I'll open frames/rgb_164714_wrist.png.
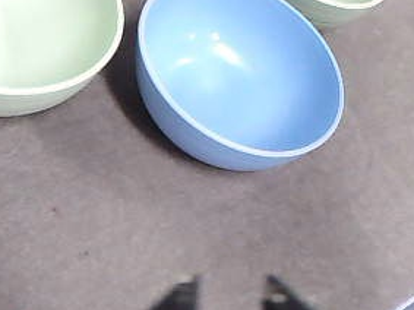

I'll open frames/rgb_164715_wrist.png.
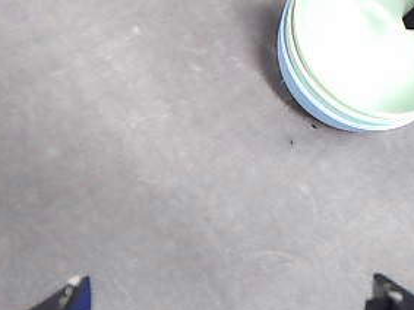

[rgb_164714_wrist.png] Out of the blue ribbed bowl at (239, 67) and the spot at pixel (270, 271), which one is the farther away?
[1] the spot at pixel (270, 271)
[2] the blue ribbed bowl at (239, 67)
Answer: [2]
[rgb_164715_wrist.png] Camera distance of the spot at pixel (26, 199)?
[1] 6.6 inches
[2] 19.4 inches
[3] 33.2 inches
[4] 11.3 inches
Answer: [2]
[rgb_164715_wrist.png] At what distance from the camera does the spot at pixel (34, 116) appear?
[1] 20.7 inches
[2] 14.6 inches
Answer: [1]
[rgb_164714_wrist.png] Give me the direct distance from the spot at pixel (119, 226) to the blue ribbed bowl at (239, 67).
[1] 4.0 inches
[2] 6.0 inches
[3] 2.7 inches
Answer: [2]
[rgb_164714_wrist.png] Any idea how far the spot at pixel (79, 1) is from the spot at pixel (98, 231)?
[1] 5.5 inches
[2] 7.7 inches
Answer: [1]
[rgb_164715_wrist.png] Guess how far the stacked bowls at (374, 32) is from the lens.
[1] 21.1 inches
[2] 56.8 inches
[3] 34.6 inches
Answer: [1]
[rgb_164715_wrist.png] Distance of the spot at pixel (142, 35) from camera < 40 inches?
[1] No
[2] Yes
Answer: [2]
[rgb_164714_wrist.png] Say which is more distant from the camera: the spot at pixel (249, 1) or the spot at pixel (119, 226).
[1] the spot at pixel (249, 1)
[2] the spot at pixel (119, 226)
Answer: [1]
